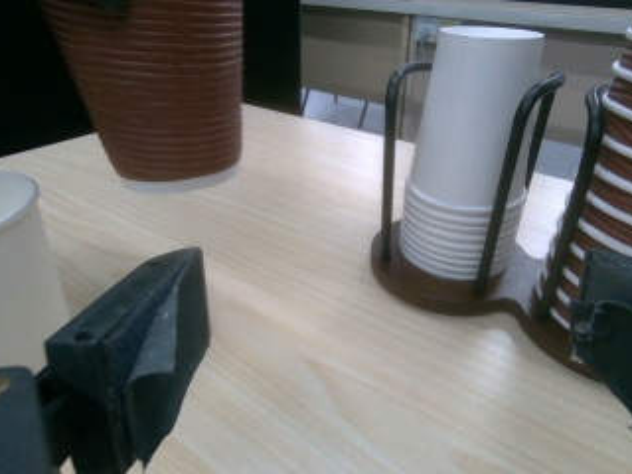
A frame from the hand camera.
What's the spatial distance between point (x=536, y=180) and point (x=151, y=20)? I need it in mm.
about 381 mm

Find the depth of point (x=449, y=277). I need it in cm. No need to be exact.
about 26 cm

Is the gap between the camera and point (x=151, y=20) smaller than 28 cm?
yes

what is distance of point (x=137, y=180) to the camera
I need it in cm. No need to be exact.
about 20 cm

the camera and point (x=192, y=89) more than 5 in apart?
yes

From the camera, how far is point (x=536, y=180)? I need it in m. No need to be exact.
about 0.42 m

